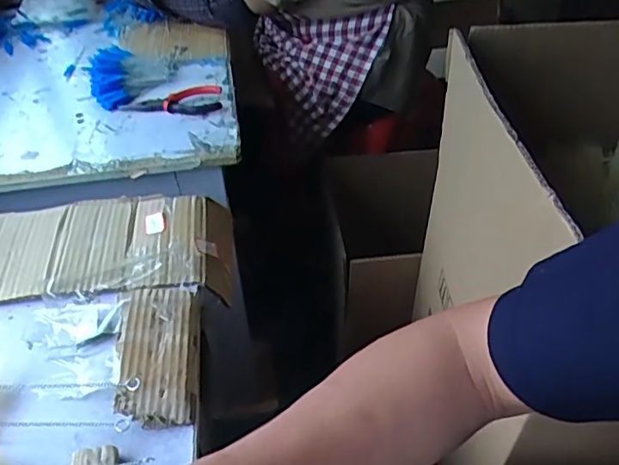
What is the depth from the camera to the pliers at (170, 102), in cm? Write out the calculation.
Opposite edges: (120, 107), (222, 106)
True size across the line of sight ≈ 16.2 cm
Apparent size = √((222 − 120)² + (107 − 106)²) = 102 px
Focal length ≈ 570 px
Distance = focal length × true size ÷ apparent size = 570 × 16.2 ÷ 102 = 90.5 cm
